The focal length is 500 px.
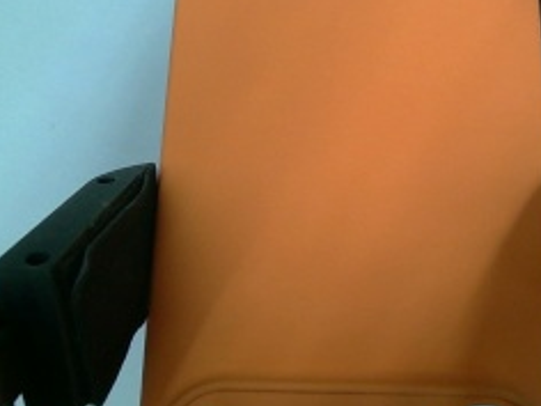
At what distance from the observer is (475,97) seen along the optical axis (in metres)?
0.086

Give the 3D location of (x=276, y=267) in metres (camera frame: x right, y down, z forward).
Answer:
(0.001, 0.011, 0.085)

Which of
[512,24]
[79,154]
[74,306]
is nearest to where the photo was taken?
[74,306]

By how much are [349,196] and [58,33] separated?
0.197 m

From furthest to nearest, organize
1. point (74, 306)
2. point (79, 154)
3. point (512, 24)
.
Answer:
point (79, 154) > point (512, 24) > point (74, 306)

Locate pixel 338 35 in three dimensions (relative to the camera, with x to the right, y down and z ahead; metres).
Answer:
(0.013, -0.031, 0.091)

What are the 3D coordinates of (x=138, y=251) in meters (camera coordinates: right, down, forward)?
(-0.021, 0.008, 0.084)

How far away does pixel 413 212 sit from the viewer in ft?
0.275

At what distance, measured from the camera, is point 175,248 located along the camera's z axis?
0.286ft

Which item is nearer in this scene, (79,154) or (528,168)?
(528,168)

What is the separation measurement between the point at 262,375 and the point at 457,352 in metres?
0.032

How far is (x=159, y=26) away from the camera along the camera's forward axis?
23.0cm

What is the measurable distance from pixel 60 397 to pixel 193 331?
0.072 feet

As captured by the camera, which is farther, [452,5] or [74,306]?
[452,5]

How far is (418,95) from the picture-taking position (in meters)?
0.087

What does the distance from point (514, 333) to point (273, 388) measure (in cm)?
4.0

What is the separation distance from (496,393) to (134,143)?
0.611 feet

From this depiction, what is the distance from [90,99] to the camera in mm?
229

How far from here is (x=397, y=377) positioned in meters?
0.079

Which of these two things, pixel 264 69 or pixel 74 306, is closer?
pixel 74 306

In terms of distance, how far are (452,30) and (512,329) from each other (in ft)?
0.178

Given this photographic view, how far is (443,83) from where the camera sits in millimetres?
87

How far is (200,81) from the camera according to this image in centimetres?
9.2
